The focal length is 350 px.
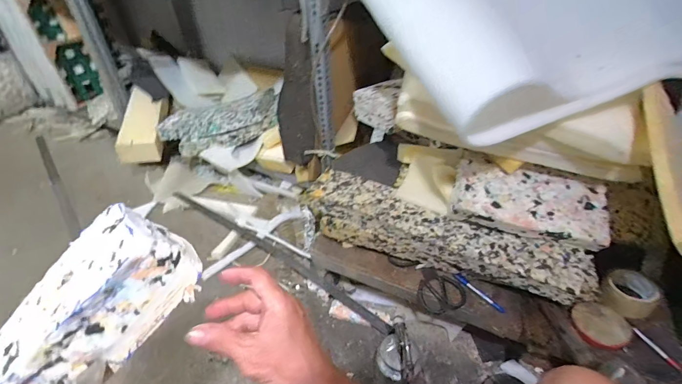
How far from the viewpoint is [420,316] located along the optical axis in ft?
3.207

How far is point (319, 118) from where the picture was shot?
3.657ft

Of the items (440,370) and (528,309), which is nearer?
(528,309)

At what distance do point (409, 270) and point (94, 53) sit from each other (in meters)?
1.764

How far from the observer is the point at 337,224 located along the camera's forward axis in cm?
90.6

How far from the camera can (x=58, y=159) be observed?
1750 mm

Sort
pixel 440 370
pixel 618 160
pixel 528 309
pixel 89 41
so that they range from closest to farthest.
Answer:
pixel 618 160
pixel 528 309
pixel 440 370
pixel 89 41

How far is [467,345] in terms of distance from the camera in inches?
36.78

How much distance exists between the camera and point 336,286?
1.023 metres

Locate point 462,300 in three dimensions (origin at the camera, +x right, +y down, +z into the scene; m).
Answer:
(0.278, 0.249, 0.803)

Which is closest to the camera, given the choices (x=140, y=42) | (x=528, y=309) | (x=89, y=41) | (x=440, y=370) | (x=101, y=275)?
(x=101, y=275)

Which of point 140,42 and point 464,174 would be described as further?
point 140,42

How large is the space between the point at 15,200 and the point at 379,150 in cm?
158.2

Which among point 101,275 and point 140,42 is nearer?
point 101,275

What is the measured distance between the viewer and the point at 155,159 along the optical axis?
1.475m

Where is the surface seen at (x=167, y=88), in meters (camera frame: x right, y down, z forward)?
(-0.904, -0.542, 1.828)

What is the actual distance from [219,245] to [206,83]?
1069mm

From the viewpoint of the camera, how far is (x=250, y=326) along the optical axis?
0.354m

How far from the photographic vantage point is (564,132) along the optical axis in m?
0.734

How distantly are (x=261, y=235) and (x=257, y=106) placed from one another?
19.48 inches

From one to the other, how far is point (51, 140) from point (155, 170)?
869 mm

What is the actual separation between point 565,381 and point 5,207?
1.995 m

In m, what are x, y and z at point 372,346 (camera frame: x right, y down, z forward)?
(0.080, 0.398, 0.904)
